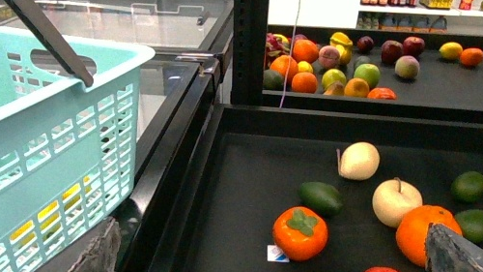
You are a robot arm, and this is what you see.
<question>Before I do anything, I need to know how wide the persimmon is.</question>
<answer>About 8.6 cm.</answer>
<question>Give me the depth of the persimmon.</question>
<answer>The camera is 59.9 cm from the persimmon.</answer>
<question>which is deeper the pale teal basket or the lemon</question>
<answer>I think the lemon.</answer>
